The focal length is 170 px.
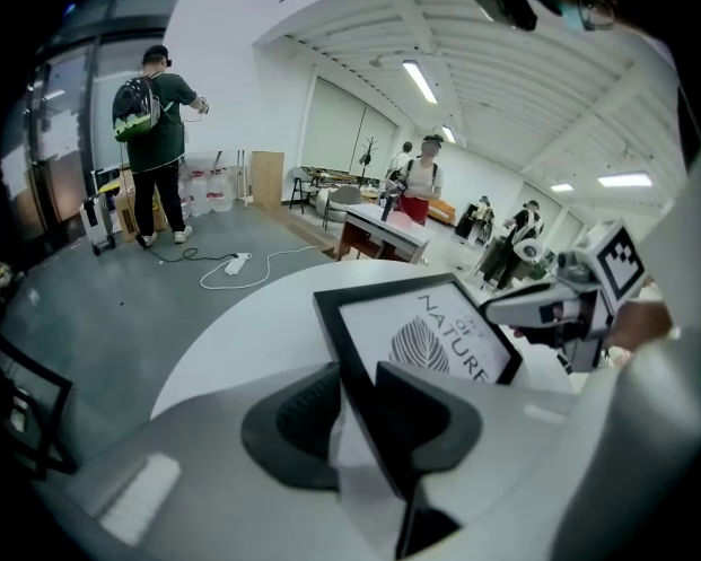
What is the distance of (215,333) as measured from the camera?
0.137 meters

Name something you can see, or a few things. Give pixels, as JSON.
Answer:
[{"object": "cable", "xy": [219, 288]}]

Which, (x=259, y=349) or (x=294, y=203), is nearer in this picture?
(x=259, y=349)

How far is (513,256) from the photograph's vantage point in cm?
206.7

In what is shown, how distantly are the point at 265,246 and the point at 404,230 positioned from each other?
1.132 m

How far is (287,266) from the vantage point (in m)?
1.229

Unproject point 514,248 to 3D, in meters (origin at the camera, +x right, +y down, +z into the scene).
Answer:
(2.593, -0.498, 2.035)

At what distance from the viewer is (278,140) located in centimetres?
221.1

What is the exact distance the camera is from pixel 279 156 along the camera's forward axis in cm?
239.4

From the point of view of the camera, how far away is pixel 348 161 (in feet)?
12.480

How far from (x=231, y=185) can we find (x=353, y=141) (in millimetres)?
3175

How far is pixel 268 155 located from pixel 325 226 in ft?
5.104

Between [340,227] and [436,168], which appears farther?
[340,227]

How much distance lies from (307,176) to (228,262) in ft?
8.560

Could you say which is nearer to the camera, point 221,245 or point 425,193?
point 221,245

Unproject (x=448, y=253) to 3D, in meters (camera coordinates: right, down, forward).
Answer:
(1.972, -0.545, 3.108)

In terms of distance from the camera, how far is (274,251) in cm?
134.6

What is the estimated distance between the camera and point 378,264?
11.55 inches
